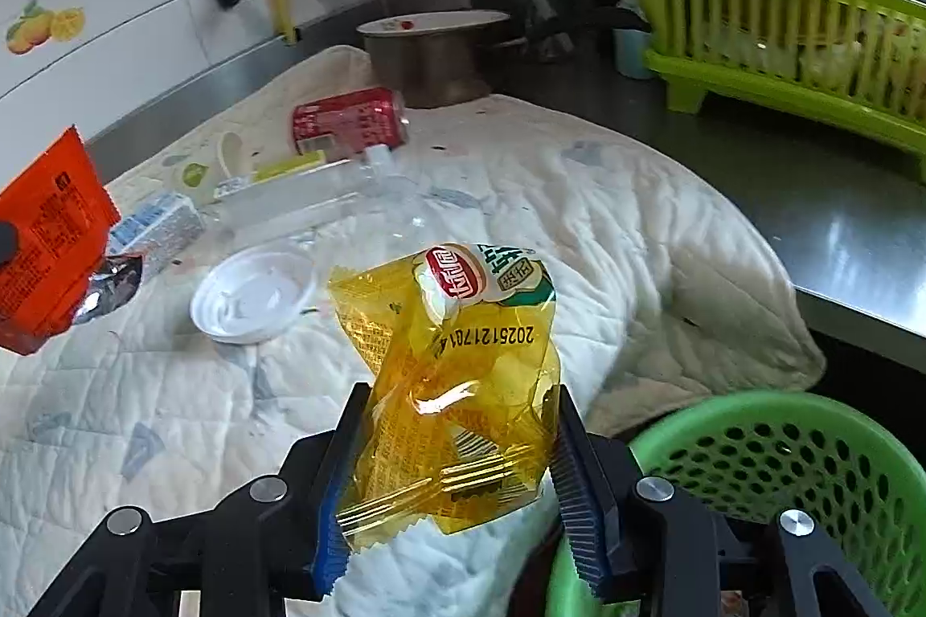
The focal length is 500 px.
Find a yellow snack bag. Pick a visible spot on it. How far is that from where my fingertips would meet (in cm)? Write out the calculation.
Where the fingertips would meet: at (459, 410), depth ≈ 12.9 cm
Yellow snack bag: at (450, 327), depth ≈ 11.4 cm
Forward = object depth − fingertip depth = 11.4 − 12.9 = -1.5 cm
Right of the fingertips ≈ -0.2 cm
Down from the fingertips ≈ -2.4 cm
Total distance = √(forward² + right² + down²) = √((-1.5)² + (-0.2)² + (-2.4)²) = 2.8 cm
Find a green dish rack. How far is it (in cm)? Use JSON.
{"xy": [736, 51], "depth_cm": 39.1}
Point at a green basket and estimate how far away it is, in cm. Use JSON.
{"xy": [759, 454], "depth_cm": 29.9}
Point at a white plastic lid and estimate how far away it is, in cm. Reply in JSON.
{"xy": [254, 294], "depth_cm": 34.5}
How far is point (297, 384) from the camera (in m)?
0.28
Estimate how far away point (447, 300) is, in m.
0.12
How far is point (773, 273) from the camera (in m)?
0.28
